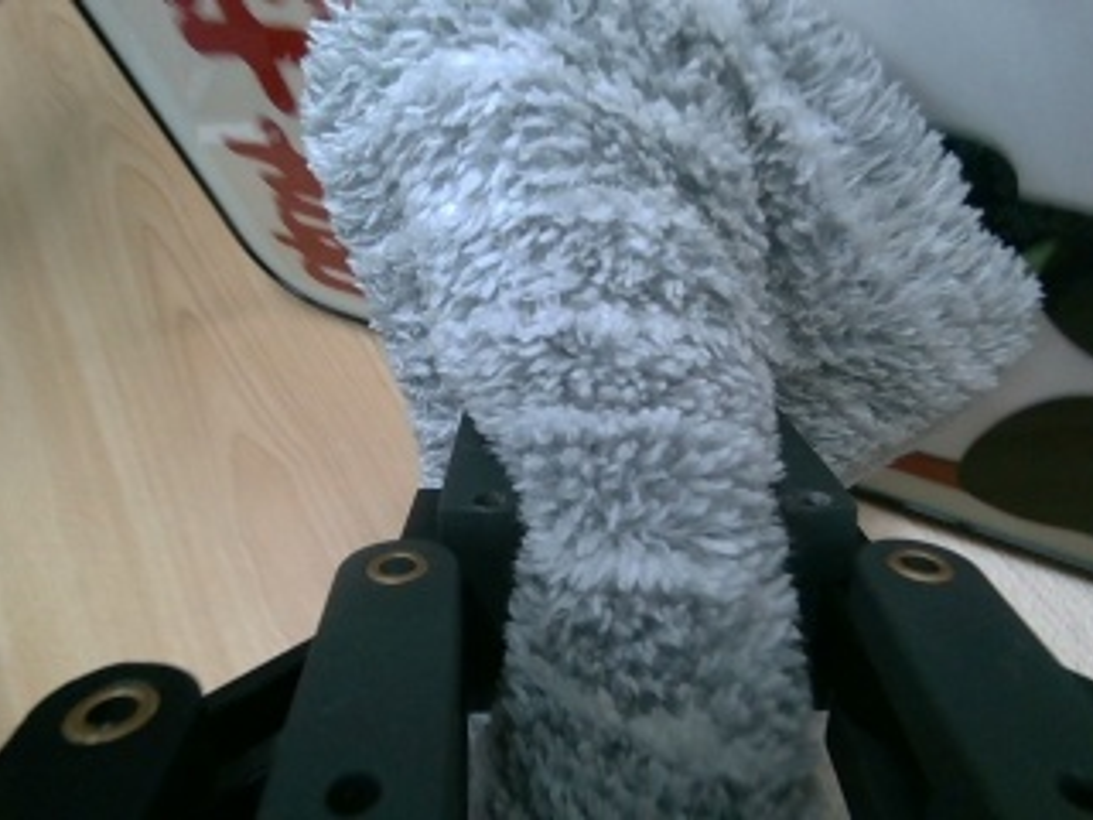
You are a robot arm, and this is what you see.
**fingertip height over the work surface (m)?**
0.075 meters

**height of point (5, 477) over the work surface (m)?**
0.000 meters

